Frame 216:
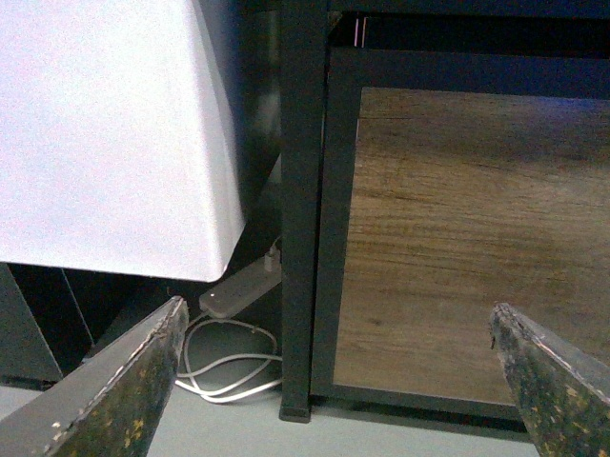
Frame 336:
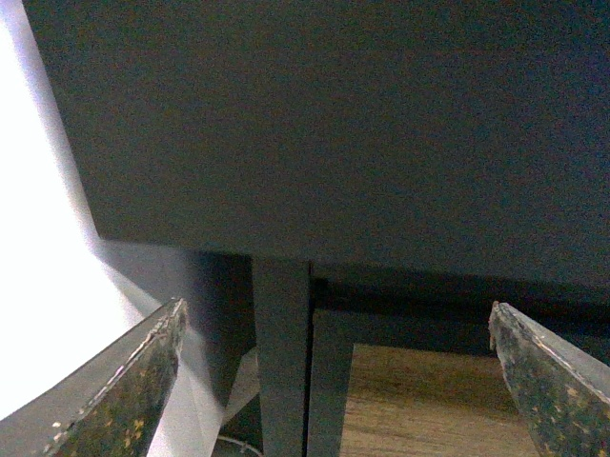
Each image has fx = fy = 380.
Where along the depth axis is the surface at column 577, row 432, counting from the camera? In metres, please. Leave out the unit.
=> 0.073
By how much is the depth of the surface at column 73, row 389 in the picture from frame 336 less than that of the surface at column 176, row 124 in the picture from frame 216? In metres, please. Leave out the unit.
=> 0.212
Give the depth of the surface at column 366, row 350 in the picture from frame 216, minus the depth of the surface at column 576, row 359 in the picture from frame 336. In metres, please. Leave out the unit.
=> 0.433
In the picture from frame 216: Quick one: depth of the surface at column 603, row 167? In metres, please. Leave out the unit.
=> 0.332
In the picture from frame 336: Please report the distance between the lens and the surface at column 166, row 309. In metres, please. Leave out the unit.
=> 0.091
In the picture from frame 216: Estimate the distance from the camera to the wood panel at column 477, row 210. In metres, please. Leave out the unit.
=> 0.367
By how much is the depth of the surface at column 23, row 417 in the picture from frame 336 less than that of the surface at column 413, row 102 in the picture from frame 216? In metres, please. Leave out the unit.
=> 0.258
